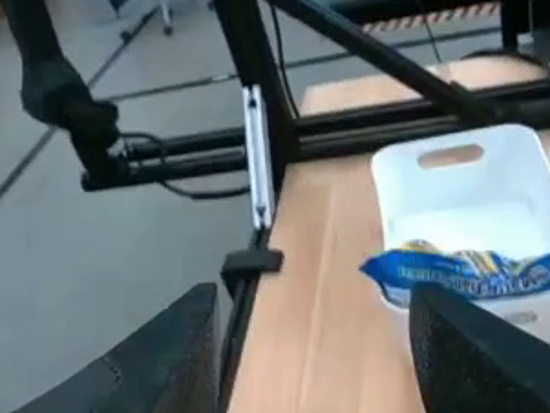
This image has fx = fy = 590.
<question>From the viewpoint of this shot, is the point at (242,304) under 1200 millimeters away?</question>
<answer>yes</answer>
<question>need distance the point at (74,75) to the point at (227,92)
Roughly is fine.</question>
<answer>2218 millimeters</answer>
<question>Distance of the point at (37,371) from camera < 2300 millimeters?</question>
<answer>yes</answer>
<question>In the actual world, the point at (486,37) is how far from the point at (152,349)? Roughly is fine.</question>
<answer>922 millimeters</answer>
